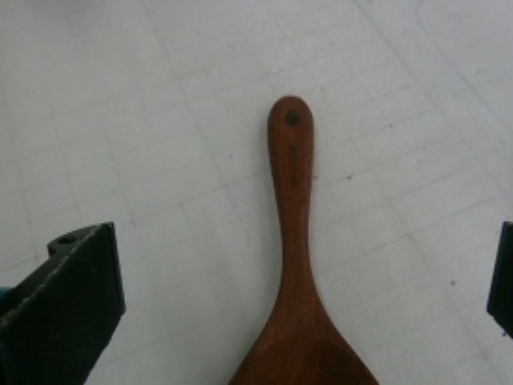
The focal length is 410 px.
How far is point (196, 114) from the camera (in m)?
0.218
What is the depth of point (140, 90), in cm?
22.6
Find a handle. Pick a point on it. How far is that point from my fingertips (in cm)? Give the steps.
Where the fingertips would meet: pixel (293, 246), depth ~ 11.2 cm
Handle: pixel (290, 119), depth ~ 20.3 cm
Ahead = object depth - fingertip depth = 20.3 - 11.2 = 9.1 cm
Right of the fingertips ~ 0.6 cm
Down from the fingertips ~ -5.8 cm
Total distance = sqrt(ahead**2 + right**2 + down**2) = sqrt(9.1**2 + 0.6**2 + (-5.8)**2) = 10.8 cm
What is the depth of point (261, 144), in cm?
21.1
